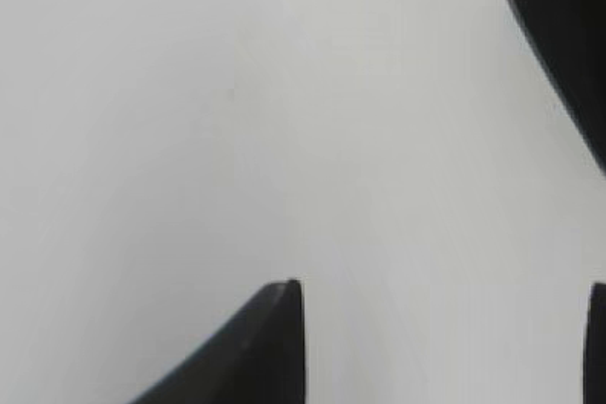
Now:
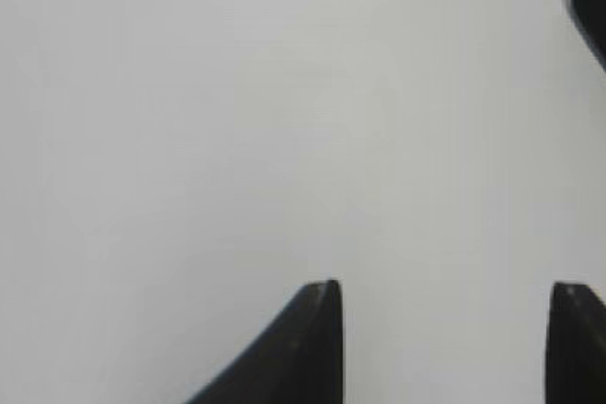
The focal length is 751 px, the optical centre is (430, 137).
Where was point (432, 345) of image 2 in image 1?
[361, 389]
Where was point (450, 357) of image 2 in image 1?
[379, 401]
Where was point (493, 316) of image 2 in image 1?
[422, 353]
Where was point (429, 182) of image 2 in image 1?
[357, 206]
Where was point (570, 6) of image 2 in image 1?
out of view
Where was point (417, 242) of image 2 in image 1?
[345, 276]
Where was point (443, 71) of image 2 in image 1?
[371, 70]
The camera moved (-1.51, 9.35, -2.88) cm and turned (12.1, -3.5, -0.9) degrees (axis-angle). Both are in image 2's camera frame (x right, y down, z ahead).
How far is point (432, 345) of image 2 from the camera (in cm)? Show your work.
In image 1: (361, 389)
Lens distortion: small
Without the rotation = (361, 389) rotated by (-12.1, 3.5, 0.9) degrees = (397, 580)
Shift in y = 580 − 345 = 235 px
Pixels from centre = 580 − 137 = 443 px
Depth = (focal length × move down − pixels from centre × move ahead) ÷ shift = (751 × 9.35 − 443 × (-2.88)) ÷ 235 = (7021.85 − (-1275.84)) ÷ 235 = 8297.69 ÷ 235 = 35.3 cm
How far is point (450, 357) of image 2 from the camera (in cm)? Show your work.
In image 1: (379, 401)
Lens distortion: small
Without the rotation = (379, 401) rotated by (-12.1, 3.5, 0.9) degrees = (416, 595)
Shift in y = 595 − 357 = 238 px
Pixels from centre = 595 − 137 = 458 px
Depth = (focal length × move down − pixels from centre × move ahead) ÷ shift = (751 × 9.35 − 458 × (-2.88)) ÷ 238 = (7021.85 − (-1319.04)) ÷ 238 = 8340.89 ÷ 238 = 35.0 cm
